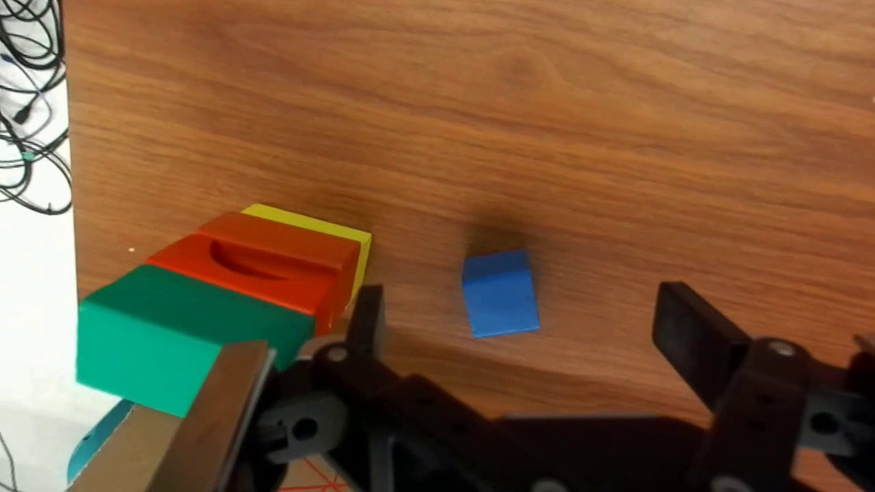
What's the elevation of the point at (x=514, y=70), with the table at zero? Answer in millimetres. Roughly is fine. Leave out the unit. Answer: 0
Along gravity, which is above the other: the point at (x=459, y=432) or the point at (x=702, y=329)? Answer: point at (x=459, y=432)
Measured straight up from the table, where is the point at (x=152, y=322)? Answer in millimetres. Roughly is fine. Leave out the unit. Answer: 116
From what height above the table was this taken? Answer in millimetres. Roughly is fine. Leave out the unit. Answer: 233
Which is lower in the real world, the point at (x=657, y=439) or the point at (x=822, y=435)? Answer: point at (x=822, y=435)
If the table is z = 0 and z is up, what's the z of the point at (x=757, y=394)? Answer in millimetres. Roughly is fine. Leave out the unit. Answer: 148
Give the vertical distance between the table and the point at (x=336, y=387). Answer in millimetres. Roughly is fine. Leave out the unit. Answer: 142
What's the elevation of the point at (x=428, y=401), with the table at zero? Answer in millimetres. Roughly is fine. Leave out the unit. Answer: 155
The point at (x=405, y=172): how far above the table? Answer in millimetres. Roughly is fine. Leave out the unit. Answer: 0
